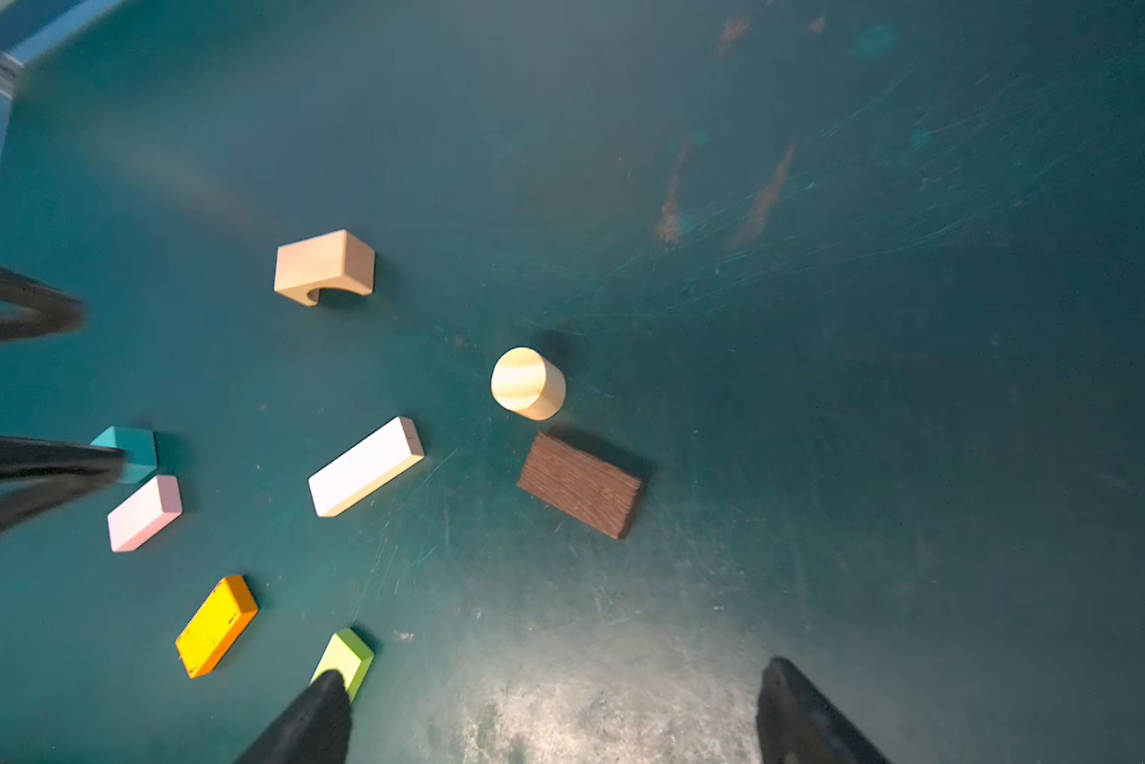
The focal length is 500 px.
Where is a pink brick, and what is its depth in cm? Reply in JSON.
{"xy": [145, 511], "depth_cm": 37.1}
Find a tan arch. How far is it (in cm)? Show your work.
Position in the image: (324, 265)
Edges: (275, 278), (375, 258)
Apparent size = sqrt((375 - 275)**2 + (278 - 258)**2) = 102 px
Actual size ~ 6.7 cm
Distance from the camera = focal length * actual size / apparent size = 500 * 6.7 / 102 = 32.8 cm
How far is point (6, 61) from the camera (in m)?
0.619
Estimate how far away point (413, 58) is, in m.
0.362
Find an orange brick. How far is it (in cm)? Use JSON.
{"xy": [217, 626], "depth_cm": 32.6}
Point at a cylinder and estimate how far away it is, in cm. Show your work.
Position in the image: (527, 382)
Edges: (493, 368), (565, 398)
Apparent size = sqrt((565 - 493)**2 + (398 - 368)**2) = 78 px
Actual size ~ 4.1 cm
Distance from the camera = focal length * actual size / apparent size = 500 * 4.1 / 78 = 26.3 cm
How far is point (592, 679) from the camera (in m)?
0.244
